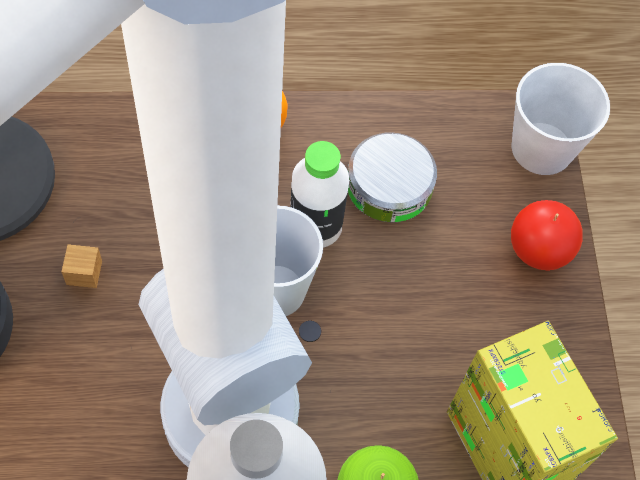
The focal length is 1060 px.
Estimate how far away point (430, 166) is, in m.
1.01
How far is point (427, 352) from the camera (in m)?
0.96
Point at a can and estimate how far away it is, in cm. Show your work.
Position in the image: (391, 177)
Edge pixels: (392, 133), (392, 221)
Size in the image = 221 − 133 = 88 px
Physical size ≈ 8.7 cm
Distance = focal length × physical size / size in the image = 1060 × 8.7 / 88 = 104.8 cm
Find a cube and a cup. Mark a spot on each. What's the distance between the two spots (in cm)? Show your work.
Cube: pixel (82, 266), depth ≈ 95.1 cm
Cup: pixel (556, 113), depth ≈ 106.1 cm
Gap across the image ≈ 47.5 cm
Depth gap = 106.1 − 95.1 = 11.0 cm
Straight-line distance = √(gap across the image² + depth gap²) = √(47.5² + 11.0²) = 48.8 cm
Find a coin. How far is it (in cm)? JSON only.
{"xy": [310, 331], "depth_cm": 96.2}
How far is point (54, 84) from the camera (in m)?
2.10
